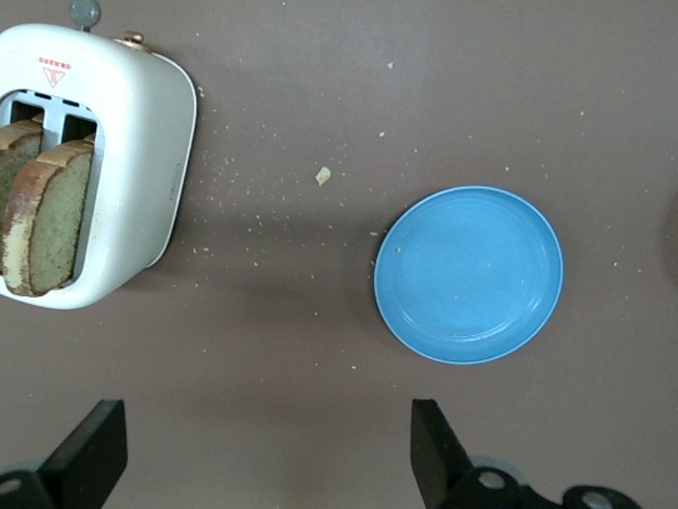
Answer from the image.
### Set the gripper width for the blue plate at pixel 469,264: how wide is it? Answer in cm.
About 19.7 centimetres

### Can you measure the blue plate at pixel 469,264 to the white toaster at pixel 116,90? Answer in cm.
About 38.8 centimetres

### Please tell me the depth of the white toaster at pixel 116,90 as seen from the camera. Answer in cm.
About 35.4 centimetres

